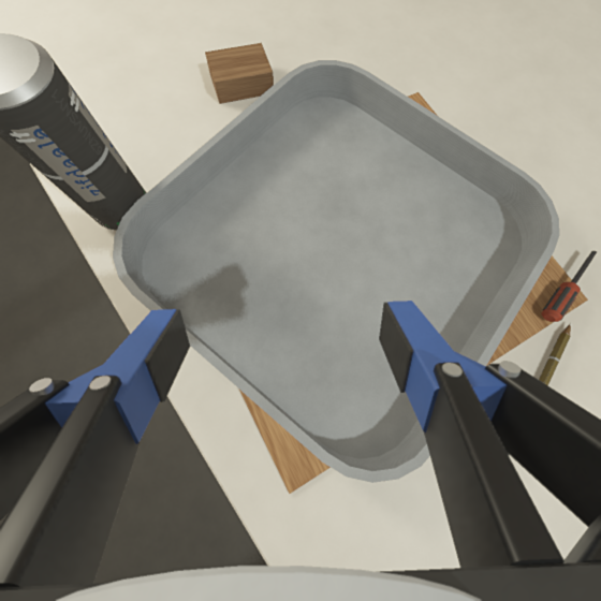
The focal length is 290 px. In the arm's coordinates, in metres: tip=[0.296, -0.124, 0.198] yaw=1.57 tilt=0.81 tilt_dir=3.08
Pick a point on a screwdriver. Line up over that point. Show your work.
Screwdriver: at (566, 294)
Where the gripper would land if lowered straight down: (282, 357)
Gap right in the image ≈ 0.261 m
Gap up in the image ≈ 0.048 m
Image right, in the arm's axes = (cos(yaw), sin(yaw)) = (cos(1.57), sin(1.57)) = (0.001, 1.000)
Image up, in the arm's axes = (-sin(yaw), cos(yaw)) = (-1.000, 0.001)
Move = gap right × image right + gap up × image up = 0.261 × (0.001, 1.000) + 0.048 × (-1.000, 0.001) = (-0.048, 0.261) m
Goal = tip + move = (0.296, -0.124) + (-0.048, 0.261) = (0.248, 0.137) m
Distance to move = √((-0.048)² + 0.261²) = 0.265 m
Lined up already (within 0.02 m)? 0.265 ≥ 0.02, so no
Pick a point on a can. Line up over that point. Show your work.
Can: at (61, 133)
Where the gripper would land if lowered straight down: (282, 357)
Gap right in the image ≈ -0.133 m
Gap up in the image ≈ 0.129 m
Image right, in the arm's axes = (cos(yaw), sin(yaw)) = (cos(1.57), sin(1.57)) = (0.001, 1.000)
Image up, in the arm's axes = (-sin(yaw), cos(yaw)) = (-1.000, 0.001)
Move = gap right × image right + gap up × image up = -0.133 × (0.001, 1.000) + 0.129 × (-1.000, 0.001) = (-0.129, -0.133) m
Goal = tip + move = (0.296, -0.124) + (-0.129, -0.133) = (0.167, -0.257) m
Distance to move = √((-0.129)² + (-0.133)²) = 0.185 m
Lined up already (within 0.02 m)? 0.185 ≥ 0.02, so no
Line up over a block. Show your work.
Block: at (239, 72)
Where the gripper would land if lowered straight down: (282, 357)
Gap right in the image ≈ -0.040 m
Gap up in the image ≈ 0.298 m
Image right, in the arm's axes = (cos(yaw), sin(yaw)) = (cos(1.57), sin(1.57)) = (0.001, 1.000)
Image up, in the arm's axes = (-sin(yaw), cos(yaw)) = (-1.000, 0.001)
Move = gap right × image right + gap up × image up = -0.040 × (0.001, 1.000) + 0.298 × (-1.000, 0.001) = (-0.298, -0.040) m
Goal = tip + move = (0.296, -0.124) + (-0.298, -0.040) = (-0.002, -0.164) m
Distance to move = √((-0.298)² + (-0.040)²) = 0.301 m
Lined up already (within 0.02 m)? 0.301 ≥ 0.02, so no
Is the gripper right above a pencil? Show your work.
Pencil: at (555, 355)
Where the gripper would land if lowered straight down: (282, 357)
Gap right in the image ≈ 0.245 m
Gap up in the image ≈ -0.006 m
Image right, in the arm's axes = (cos(yaw), sin(yaw)) = (cos(1.57), sin(1.57)) = (0.001, 1.000)
Image up, in the arm's axes = (-sin(yaw), cos(yaw)) = (-1.000, 0.001)
Move = gap right × image right + gap up × image up = 0.245 × (0.001, 1.000) + (-0.006) × (-1.000, 0.001) = (0.006, 0.245) m
Goal = tip + move = (0.296, -0.124) + (0.006, 0.245) = (0.302, 0.121) m
Distance to move = √(0.006² + 0.245²) = 0.245 m
Lined up (within 0.02 m)? 0.245 ≥ 0.02, so no
